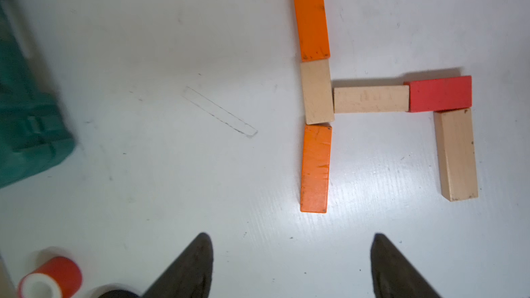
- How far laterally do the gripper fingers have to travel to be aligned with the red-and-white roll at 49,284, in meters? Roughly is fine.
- left: 0.26 m
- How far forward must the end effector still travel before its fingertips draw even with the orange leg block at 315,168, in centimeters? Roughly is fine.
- 13 cm
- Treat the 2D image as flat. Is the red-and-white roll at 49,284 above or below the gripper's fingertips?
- below
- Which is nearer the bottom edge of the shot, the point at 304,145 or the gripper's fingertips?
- the gripper's fingertips
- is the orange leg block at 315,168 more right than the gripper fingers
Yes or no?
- yes
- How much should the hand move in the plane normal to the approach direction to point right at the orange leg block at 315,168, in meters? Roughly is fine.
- right: 0.03 m and down: 0.06 m
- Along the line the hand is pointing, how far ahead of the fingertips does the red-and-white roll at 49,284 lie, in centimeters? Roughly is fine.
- 8 cm
